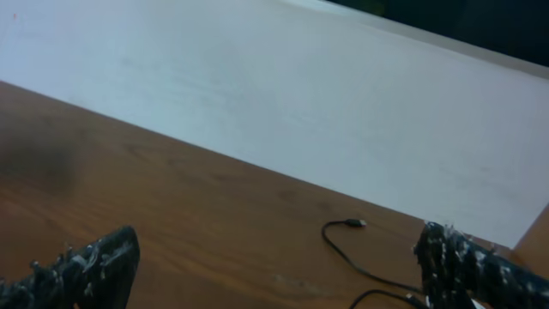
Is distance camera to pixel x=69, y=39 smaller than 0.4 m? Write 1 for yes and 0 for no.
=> 0
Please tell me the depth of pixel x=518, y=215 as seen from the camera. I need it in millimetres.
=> 627
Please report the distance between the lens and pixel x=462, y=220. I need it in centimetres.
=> 65.1
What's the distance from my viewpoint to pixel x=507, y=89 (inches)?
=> 21.3
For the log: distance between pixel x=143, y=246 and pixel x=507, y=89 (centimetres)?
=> 70.1
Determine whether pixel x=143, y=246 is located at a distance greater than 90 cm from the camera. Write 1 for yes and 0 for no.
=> 0
